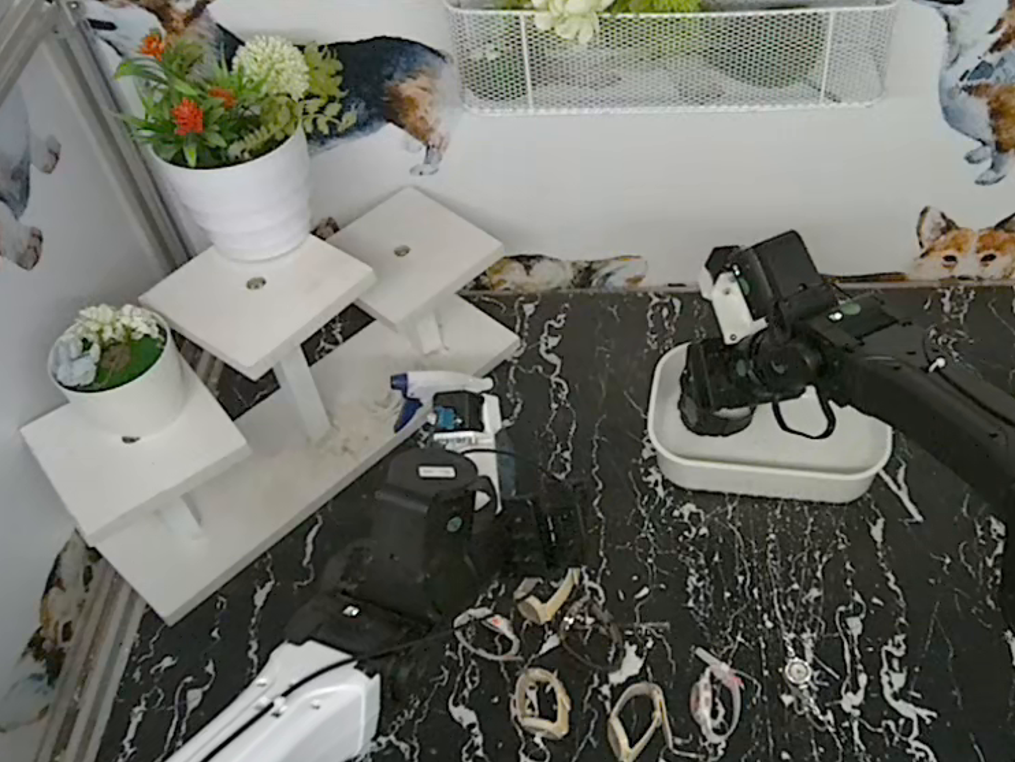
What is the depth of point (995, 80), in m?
1.081
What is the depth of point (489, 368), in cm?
117.1
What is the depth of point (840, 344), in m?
0.741
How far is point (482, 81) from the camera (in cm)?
90.4
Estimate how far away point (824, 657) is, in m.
0.942
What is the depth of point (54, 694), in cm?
97.1
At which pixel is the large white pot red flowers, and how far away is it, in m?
(229, 136), 0.861 m
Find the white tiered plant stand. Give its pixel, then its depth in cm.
(312, 346), 119.2 cm
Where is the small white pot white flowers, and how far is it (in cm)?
(118, 367), 85.9 cm
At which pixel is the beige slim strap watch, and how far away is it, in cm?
(629, 750), 85.9 cm
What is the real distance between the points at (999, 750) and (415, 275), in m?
0.713
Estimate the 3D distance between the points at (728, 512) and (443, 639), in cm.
45.0
